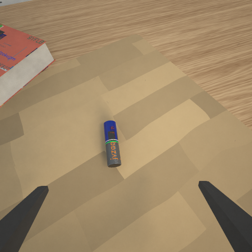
**Seen from the camera, which is farther off, point column 55, row 224 or point column 223, row 157?**
Point column 223, row 157 is further away.

**Find the depth of the battery located at column 112, row 144. (in cm)**
The depth is 16 centimeters.

**What distance is point column 71, row 18 from the camera at? (in cm)**
Estimated at 31 centimeters.

**Figure out whether point column 22, row 8 or point column 8, row 178 is nearer the camera.**
That would be point column 8, row 178.

**What's the 3D distance point column 223, row 157 to the battery located at column 112, row 144? (in cm)**
I'd say 12 centimeters.

